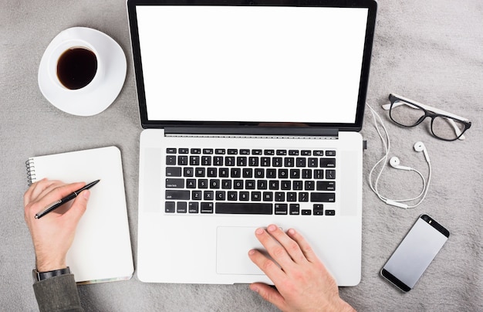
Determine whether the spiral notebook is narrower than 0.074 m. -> Nope
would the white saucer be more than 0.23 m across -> Nope
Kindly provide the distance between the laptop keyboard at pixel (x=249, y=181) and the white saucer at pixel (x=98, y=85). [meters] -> Around 0.289 m
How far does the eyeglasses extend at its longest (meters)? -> Around 0.142 m
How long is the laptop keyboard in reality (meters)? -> Around 0.268 m
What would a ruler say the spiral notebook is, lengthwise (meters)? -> Around 0.218 m
